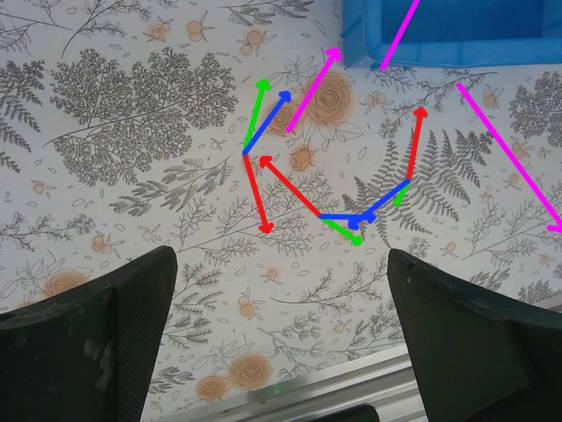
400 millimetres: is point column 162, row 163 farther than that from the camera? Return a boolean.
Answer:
false
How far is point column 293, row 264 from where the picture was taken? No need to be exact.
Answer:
Looks like 321 millimetres.
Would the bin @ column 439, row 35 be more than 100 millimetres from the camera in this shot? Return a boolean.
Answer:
true
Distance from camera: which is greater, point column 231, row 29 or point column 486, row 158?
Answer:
It's point column 486, row 158.
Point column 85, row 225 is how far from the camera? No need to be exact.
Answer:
292 millimetres from the camera.
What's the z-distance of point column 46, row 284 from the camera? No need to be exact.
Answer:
Close to 298 millimetres.
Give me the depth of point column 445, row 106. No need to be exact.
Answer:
Around 310 millimetres.
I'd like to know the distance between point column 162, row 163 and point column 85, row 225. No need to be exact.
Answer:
Approximately 84 millimetres.
